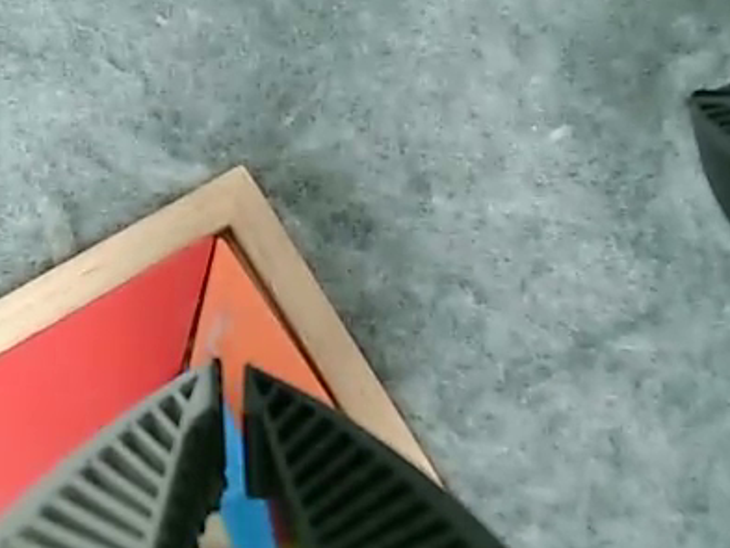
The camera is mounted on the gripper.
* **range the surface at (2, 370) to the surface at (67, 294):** 20 mm
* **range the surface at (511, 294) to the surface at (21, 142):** 121 mm
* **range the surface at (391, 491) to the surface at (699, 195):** 153 mm
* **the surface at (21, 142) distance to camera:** 190 mm
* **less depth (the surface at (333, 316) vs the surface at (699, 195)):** The surface at (333, 316)
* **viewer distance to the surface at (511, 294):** 204 mm
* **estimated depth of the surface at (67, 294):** 177 mm
